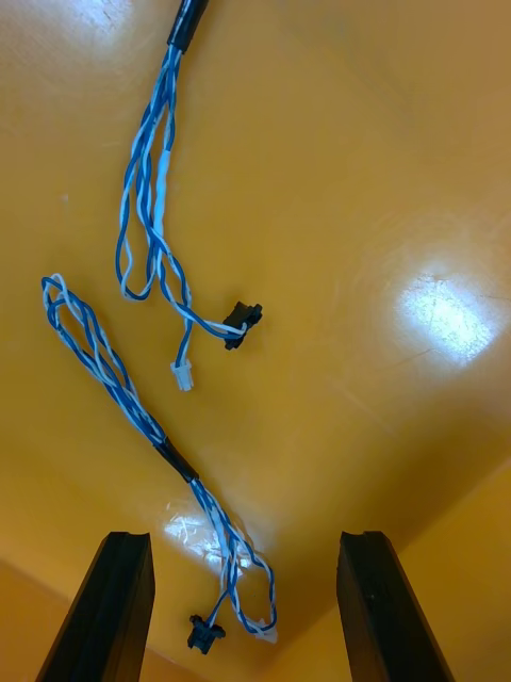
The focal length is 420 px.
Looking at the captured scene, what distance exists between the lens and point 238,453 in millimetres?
144

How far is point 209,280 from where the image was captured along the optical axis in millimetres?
126

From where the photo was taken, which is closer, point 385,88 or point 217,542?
point 385,88

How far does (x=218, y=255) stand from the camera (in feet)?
0.407

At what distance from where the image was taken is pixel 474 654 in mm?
121

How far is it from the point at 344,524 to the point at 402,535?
0.075ft

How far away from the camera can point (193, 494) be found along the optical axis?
14.8cm

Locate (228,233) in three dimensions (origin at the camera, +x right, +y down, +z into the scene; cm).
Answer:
(-0.5, -3.1, 12.2)

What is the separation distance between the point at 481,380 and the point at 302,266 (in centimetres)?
7.1

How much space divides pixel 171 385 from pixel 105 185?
0.063 metres

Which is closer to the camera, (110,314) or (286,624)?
(110,314)

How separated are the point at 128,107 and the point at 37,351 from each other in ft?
0.252

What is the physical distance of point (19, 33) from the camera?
4.20 inches

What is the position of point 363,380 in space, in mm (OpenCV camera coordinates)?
(38, 13, 137)

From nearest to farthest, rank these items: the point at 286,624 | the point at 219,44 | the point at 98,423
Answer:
the point at 219,44, the point at 98,423, the point at 286,624

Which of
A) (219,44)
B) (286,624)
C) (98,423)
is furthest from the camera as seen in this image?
(286,624)

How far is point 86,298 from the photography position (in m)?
0.127

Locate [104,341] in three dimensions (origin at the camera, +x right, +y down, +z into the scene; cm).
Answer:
(-4.3, 0.0, 12.7)

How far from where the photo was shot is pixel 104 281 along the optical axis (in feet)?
0.412

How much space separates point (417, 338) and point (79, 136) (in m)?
0.116

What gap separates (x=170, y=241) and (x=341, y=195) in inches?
2.00

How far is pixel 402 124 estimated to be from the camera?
11.5cm

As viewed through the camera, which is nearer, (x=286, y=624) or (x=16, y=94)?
(x=16, y=94)
